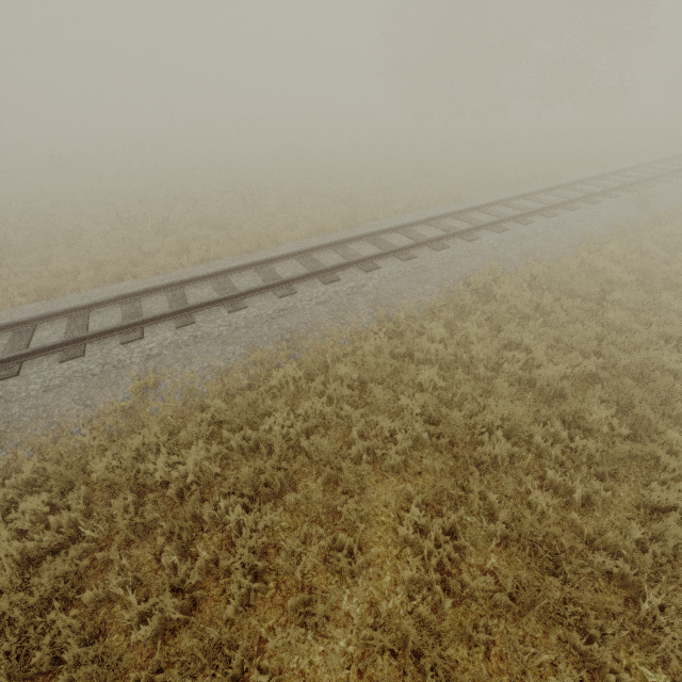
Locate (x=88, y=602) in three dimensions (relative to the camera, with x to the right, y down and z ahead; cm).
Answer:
(-285, 296, 385)

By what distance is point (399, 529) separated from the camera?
4.20 metres

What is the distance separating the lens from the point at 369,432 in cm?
577

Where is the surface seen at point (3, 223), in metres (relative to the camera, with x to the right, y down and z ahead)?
(-15.28, -5.33, 15.45)

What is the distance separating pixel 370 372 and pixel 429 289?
3.34 meters

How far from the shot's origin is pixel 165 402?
6160mm

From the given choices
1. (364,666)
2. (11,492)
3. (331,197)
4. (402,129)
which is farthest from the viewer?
(402,129)

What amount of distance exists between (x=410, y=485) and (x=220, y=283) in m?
6.83

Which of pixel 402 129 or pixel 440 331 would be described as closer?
pixel 440 331

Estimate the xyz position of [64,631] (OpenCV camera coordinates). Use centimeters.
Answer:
(-295, 310, 364)

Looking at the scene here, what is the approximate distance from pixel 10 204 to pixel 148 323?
18.7m

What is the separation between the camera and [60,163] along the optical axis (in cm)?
2719

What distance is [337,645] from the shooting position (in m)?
3.59

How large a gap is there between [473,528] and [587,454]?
7.80 feet

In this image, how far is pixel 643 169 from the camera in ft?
52.4

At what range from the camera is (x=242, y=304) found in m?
7.98

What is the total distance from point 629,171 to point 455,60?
792 inches

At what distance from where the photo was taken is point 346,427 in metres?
5.82

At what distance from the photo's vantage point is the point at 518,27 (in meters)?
29.0

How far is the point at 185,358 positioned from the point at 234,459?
2.45 m

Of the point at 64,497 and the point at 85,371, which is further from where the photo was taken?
the point at 85,371

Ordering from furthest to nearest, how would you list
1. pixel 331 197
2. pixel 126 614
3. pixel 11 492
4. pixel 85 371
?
1. pixel 331 197
2. pixel 85 371
3. pixel 11 492
4. pixel 126 614
